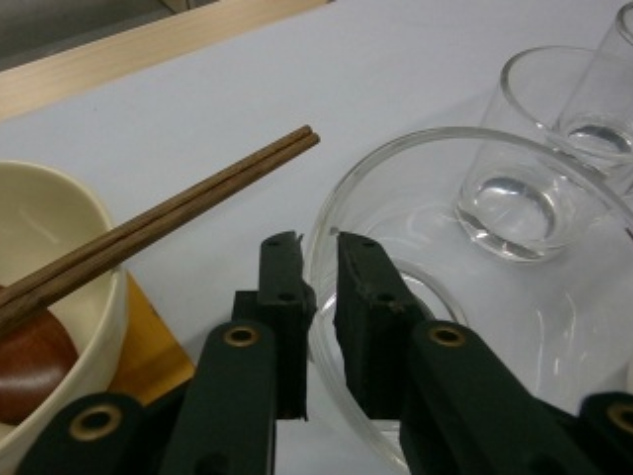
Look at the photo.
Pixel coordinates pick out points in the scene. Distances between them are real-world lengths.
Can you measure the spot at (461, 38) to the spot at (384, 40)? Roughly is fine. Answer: 7 cm
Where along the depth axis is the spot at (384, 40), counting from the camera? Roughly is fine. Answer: 36 cm
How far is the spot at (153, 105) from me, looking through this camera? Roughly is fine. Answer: 29 cm
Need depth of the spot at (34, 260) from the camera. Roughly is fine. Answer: 18 cm
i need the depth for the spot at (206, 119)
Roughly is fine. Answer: 29 cm
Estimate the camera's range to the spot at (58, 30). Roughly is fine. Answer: 155 cm
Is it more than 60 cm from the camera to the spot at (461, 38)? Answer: no
